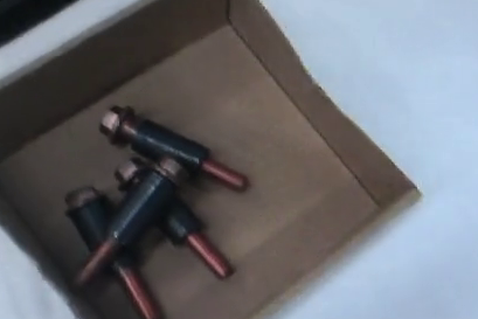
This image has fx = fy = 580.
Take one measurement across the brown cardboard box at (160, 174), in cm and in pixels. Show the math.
True size ≈ 14.5 cm
Edges: (41, 267), (301, 66)
Size in the image = sqrt((301 - 41)^2 + (267 - 66)^2) = 329 px
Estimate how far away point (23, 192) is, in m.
0.27
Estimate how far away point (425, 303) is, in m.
0.30
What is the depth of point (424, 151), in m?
0.31
